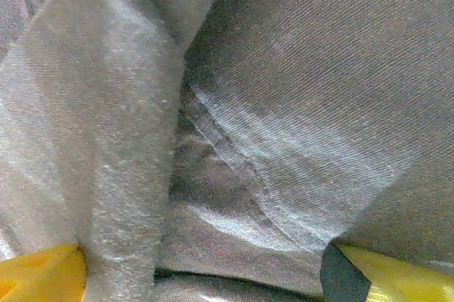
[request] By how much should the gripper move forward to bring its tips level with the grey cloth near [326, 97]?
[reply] 1.0 cm
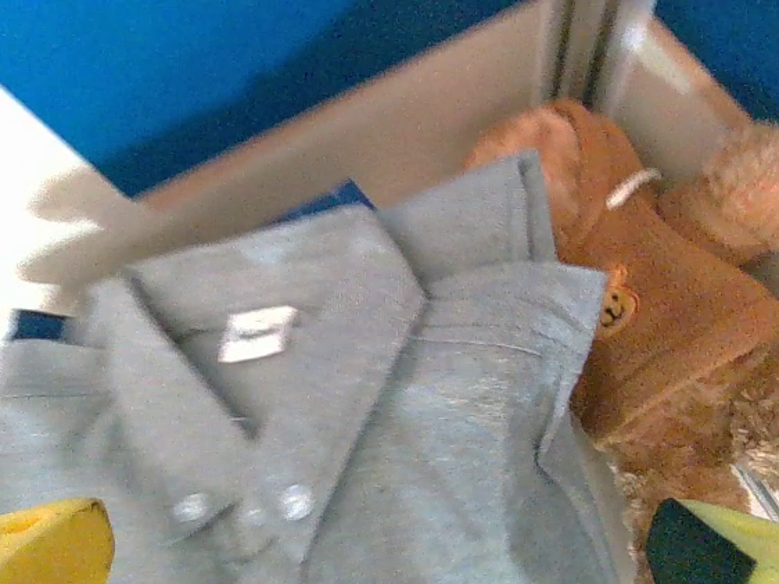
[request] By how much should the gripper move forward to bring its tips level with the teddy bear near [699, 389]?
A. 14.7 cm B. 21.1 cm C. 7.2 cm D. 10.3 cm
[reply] A.
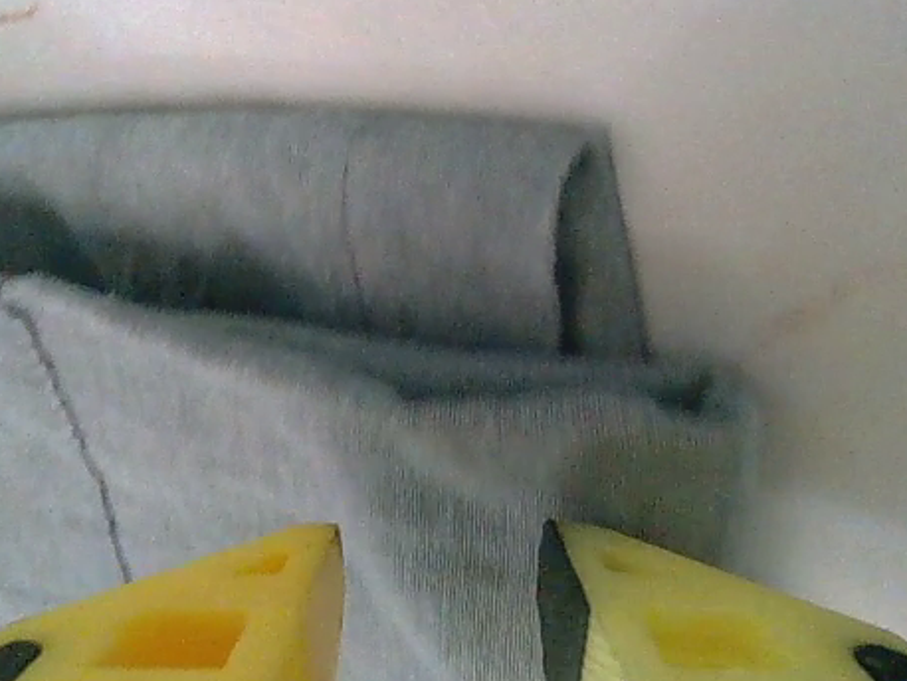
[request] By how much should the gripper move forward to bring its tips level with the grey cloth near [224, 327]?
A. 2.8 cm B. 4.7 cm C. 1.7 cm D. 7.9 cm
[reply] A.
